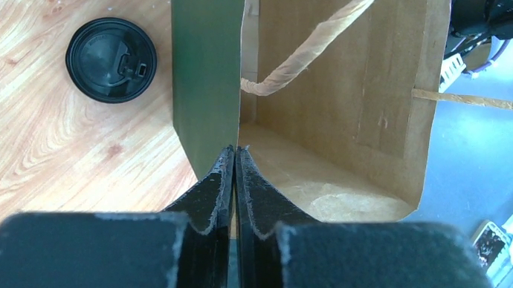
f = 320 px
How far must the end effector move forward until its tips are level with the round black lid seen at x=111, y=59?

7.4 in.

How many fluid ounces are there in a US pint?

A US pint contains 16 US fluid ounces.

Relative to where the hand is now, is the round black lid seen at x=111, y=59 left or right?

Left.

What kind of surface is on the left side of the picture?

A light wood-grain surface

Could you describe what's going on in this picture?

A dark gripper reaches in from the bottom edge, next to an open brown paper bag with a twisted paper handle and a green outer side. To the left, a round black lid rests on a light wood-grain surface. On the right, past the bag, there is a blue area with some dark equipment and a small electronic-looking device.

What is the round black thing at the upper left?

A plastic cup lid

